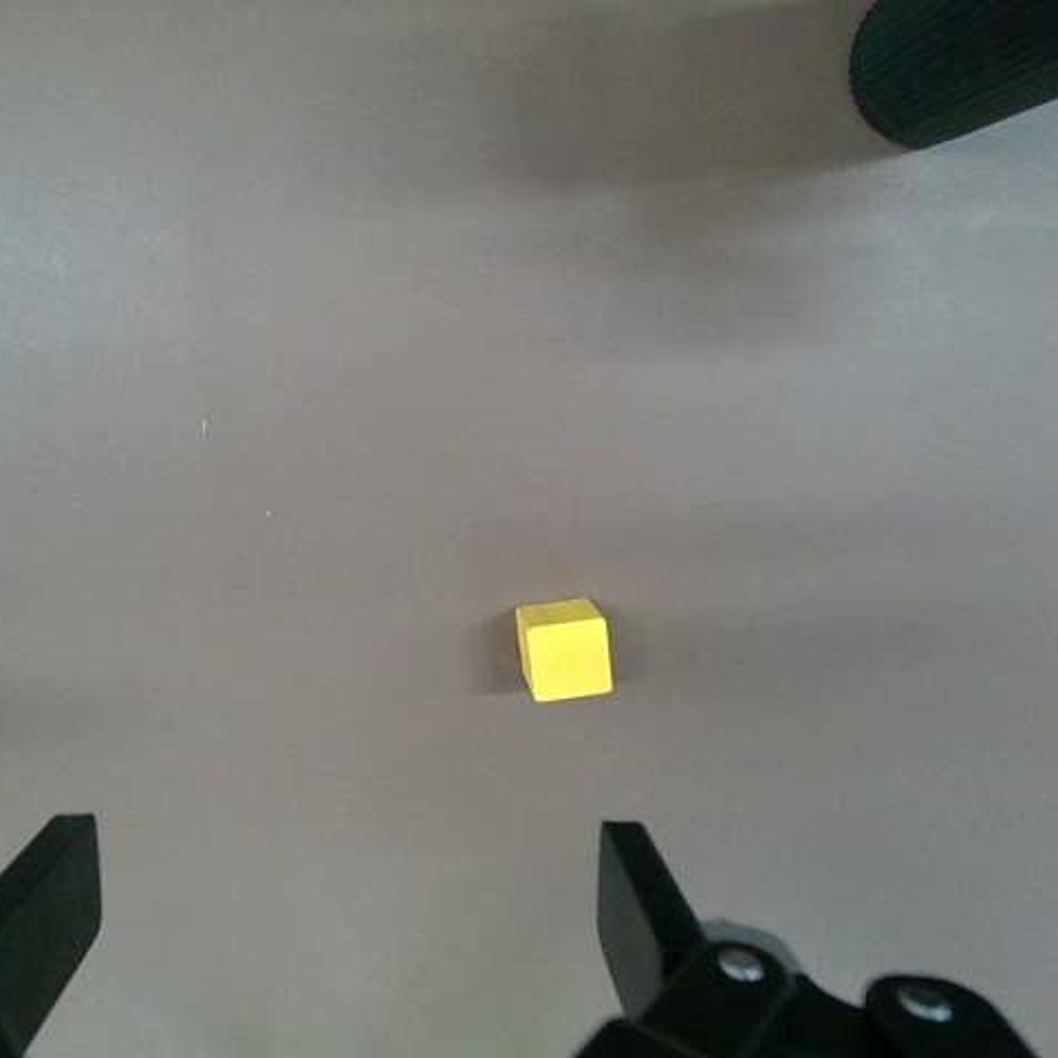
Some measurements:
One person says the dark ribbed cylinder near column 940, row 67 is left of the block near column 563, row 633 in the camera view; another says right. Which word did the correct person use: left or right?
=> right
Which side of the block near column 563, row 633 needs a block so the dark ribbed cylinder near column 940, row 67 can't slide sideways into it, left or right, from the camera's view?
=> right
